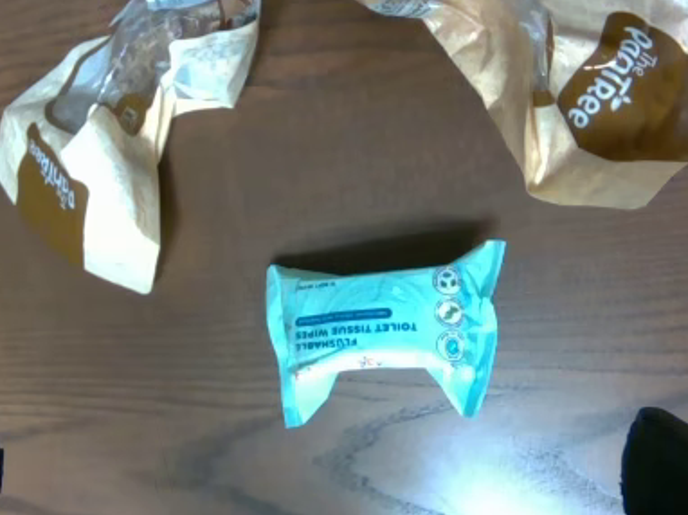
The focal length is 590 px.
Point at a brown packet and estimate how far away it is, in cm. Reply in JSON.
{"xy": [591, 36], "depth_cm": 26.0}
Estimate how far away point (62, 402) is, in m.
0.384
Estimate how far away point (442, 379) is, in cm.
27.6
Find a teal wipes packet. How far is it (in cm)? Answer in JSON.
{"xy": [404, 319], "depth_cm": 27.6}
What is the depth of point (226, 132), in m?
0.347
